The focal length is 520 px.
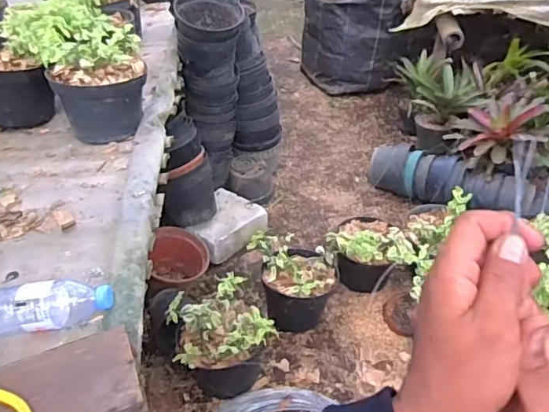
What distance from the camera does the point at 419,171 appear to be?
148.9 centimetres

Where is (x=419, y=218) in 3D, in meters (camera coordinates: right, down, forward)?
(0.369, 0.030, 1.302)

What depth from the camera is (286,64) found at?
2448 millimetres

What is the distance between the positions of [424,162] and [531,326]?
1235 mm

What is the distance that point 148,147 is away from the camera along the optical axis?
3.022ft

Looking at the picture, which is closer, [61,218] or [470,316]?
[470,316]

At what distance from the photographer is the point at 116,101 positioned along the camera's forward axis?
946 millimetres

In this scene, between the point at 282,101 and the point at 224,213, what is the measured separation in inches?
34.29

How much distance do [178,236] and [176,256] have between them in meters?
0.073

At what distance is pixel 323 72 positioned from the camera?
216.5 centimetres

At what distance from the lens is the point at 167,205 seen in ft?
4.239

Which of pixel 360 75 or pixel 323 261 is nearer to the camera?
pixel 323 261

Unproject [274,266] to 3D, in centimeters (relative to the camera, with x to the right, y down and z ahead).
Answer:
(0.1, 13.1, 113.4)

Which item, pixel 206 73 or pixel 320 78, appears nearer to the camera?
pixel 206 73

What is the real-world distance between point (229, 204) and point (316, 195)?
1.035ft

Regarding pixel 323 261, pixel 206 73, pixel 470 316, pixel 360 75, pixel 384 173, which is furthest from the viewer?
pixel 360 75

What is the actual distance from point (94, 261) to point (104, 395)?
0.819ft

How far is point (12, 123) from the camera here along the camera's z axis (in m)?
1.086

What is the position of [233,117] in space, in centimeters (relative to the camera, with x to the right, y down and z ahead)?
(-11.5, -25.3, 147.1)

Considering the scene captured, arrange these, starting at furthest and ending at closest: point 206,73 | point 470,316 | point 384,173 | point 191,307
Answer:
1. point 384,173
2. point 206,73
3. point 191,307
4. point 470,316

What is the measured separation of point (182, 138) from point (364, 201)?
0.620m

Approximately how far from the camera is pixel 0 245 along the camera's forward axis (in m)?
0.745

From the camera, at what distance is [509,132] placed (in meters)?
1.477
